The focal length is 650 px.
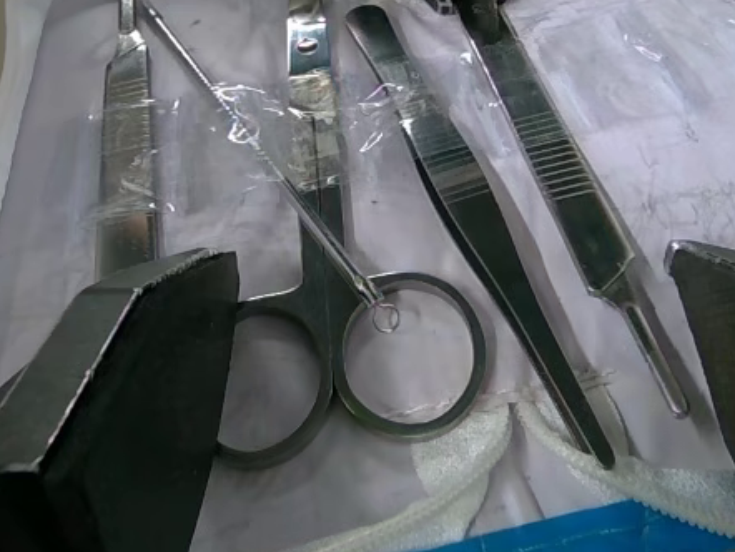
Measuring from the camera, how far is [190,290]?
0.09 m

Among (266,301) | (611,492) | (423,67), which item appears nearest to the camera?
(611,492)

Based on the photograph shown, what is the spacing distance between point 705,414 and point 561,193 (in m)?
0.05

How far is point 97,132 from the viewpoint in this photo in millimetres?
143

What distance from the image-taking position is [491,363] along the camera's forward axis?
10.3 cm

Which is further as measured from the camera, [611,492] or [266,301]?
[266,301]

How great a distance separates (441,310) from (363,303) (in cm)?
1.3

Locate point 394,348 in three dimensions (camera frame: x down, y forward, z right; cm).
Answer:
(1.1, 10.6, 0.4)

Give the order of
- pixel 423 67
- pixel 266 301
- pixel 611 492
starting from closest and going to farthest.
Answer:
pixel 611 492 < pixel 266 301 < pixel 423 67

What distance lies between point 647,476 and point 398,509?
0.03 m

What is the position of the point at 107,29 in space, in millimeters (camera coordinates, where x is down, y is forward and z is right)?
(-64, 166, -68)

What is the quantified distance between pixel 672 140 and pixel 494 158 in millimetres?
36

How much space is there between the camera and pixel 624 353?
10.1 centimetres

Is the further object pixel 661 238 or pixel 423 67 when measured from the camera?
pixel 423 67

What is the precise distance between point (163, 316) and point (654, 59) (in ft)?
0.40

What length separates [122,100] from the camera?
0.15 m

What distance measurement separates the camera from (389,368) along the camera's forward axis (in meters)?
0.10

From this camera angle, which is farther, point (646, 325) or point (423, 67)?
point (423, 67)

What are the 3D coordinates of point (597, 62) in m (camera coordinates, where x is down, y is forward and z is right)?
(-0.049, 0.144, 0.053)

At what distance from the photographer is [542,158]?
0.413 ft

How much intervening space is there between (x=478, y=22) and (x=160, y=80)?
0.08 m

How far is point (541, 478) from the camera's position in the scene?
9.1 centimetres

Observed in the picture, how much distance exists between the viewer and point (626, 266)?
0.11 meters
